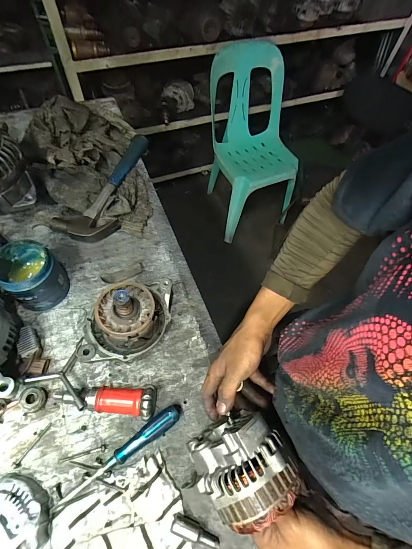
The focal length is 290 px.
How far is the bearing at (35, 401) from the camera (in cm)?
45.8
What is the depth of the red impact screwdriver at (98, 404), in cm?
45.8
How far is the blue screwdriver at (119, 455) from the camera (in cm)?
43.0
